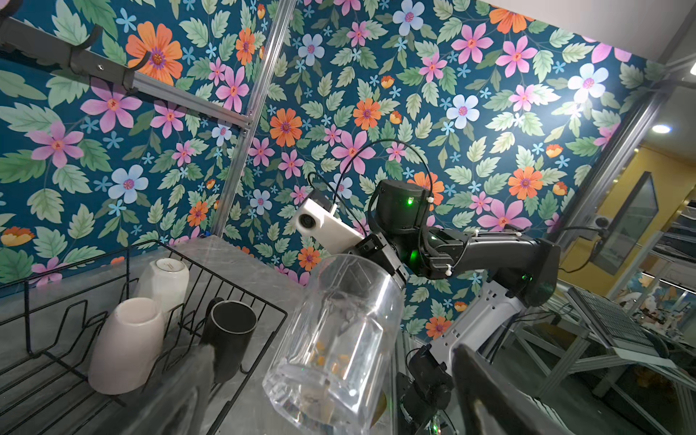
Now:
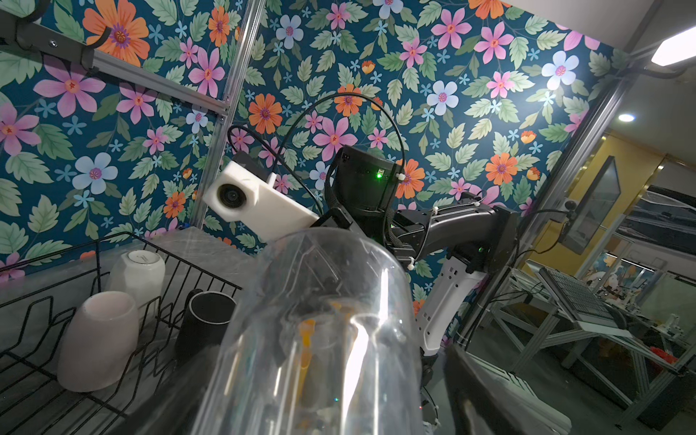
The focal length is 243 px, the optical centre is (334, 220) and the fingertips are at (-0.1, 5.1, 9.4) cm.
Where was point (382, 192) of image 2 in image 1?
[416, 213]
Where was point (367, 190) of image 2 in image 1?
[402, 214]
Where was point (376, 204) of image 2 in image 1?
[411, 223]
